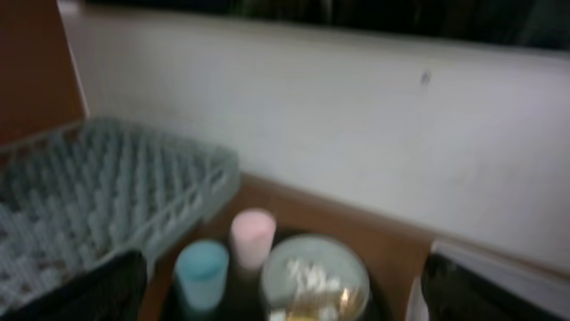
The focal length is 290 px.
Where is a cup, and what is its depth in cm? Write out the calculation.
Position in the image: (200, 267)
Edges: (175, 271), (225, 278)
Apparent size = √((225 - 175)² + (278 - 271)²) = 50 px
True size ≈ 7.4 cm
Distance = focal length × true size / apparent size = 290 × 7.4 / 50 = 42.9 cm
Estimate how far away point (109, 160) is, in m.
0.764
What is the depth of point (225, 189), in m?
0.690
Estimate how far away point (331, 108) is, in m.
0.650
